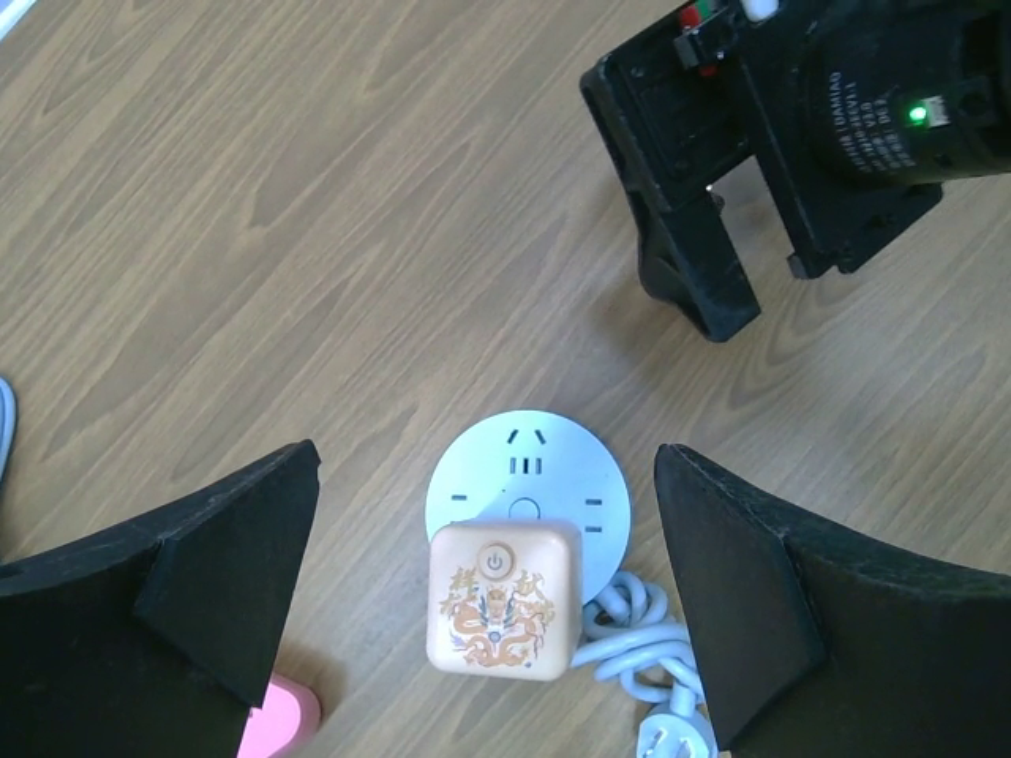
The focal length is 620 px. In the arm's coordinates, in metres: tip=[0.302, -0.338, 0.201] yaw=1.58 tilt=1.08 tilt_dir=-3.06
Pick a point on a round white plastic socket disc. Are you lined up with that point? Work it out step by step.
Round white plastic socket disc: pixel (522, 465)
Going straight down, the gripper lands at: (544, 478)
Gap right in the picture ≈ -0.011 m
Gap up in the picture ≈ 0.006 m
Picture right, in the arm's axes = (cos(yaw), sin(yaw)) = (cos(1.58), sin(1.58)) = (-0.009, 1.000)
Picture up, in the arm's axes = (-sin(yaw), cos(yaw)) = (-1.000, -0.009)
Move = gap right · picture right + gap up · picture up = -0.011 · (-0.009, 1.000) + 0.006 · (-1.000, -0.009) = (-0.006, -0.011) m
New position = tip + move = (0.302, -0.338) + (-0.006, -0.011) = (0.296, -0.349) m
Distance to move = √((-0.006)² + (-0.011)²) = 0.013 m
Lined up (within 0.02 m)? 0.013 < 0.02, so yes
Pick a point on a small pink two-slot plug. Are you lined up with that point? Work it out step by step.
Small pink two-slot plug: pixel (278, 727)
Going straight down, the gripper lands at: (544, 478)
Gap right in the picture ≈ -0.132 m
Gap up in the picture ≈ -0.119 m
Picture right, in the arm's axes = (cos(yaw), sin(yaw)) = (cos(1.58), sin(1.58)) = (-0.009, 1.000)
Picture up, in the arm's axes = (-sin(yaw), cos(yaw)) = (-1.000, -0.009)
Move = gap right · picture right + gap up · picture up = -0.132 · (-0.009, 1.000) + (-0.119) · (-1.000, -0.009) = (0.120, -0.131) m
New position = tip + move = (0.302, -0.338) + (0.120, -0.131) = (0.422, -0.469) m
Distance to move = √(0.120² + (-0.131)²) = 0.178 m
Lined up (within 0.02 m)? 0.178 ≥ 0.02, so no
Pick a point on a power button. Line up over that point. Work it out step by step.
Power button: pixel (496, 561)
Going straight down, the gripper lands at: (544, 478)
Gap right in the picture ≈ -0.013 m
Gap up in the picture ≈ -0.034 m
Picture right, in the arm's axes = (cos(yaw), sin(yaw)) = (cos(1.58), sin(1.58)) = (-0.009, 1.000)
Picture up, in the arm's axes = (-sin(yaw), cos(yaw)) = (-1.000, -0.009)
Move = gap right · picture right + gap up · picture up = -0.013 · (-0.009, 1.000) + (-0.034) · (-1.000, -0.009) = (0.034, -0.013) m
New position = tip + move = (0.302, -0.338) + (0.034, -0.013) = (0.336, -0.351) m
Distance to move = √(0.034² + (-0.013)²) = 0.036 m
Lined up already (within 0.02 m)? 0.036 ≥ 0.02, so no
